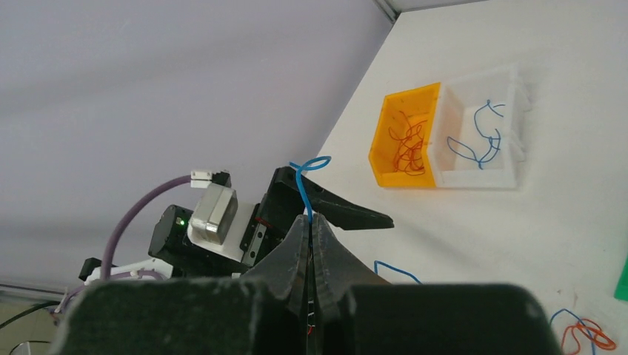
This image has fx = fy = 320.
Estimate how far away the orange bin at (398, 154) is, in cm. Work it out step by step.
Real size ≈ 18.3 cm
Edges: (401, 186), (405, 91)
Size in pixels = √((405 - 401)² + (186 - 91)²) = 95 px
Distance from the camera = focal length × real size / size in pixels = 320 × 18.3 / 95 = 61.6 cm
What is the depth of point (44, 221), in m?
0.654
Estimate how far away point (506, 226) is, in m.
0.459
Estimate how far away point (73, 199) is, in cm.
66.6
